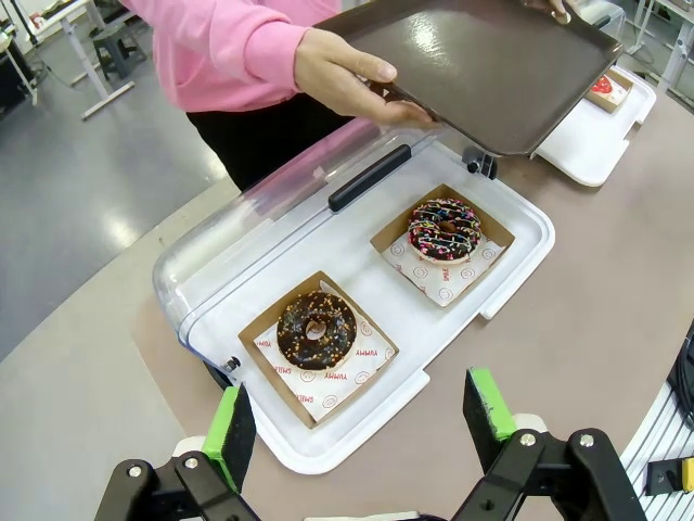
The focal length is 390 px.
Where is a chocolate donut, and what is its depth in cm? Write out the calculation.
Location: (321, 353)
Edge pixels: (298, 366), (334, 295)
Size in the image = sqrt((334 - 298)^2 + (366 - 295)^2) = 80 px
True size ≈ 9.0 cm
Depth = focal length * true size / size in the image = 390 * 9.0 / 80 = 43.9 cm
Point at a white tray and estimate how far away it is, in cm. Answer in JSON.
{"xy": [423, 328], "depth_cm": 45.4}
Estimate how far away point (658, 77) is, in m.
2.237
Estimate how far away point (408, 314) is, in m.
0.466
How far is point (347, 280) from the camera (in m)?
0.497
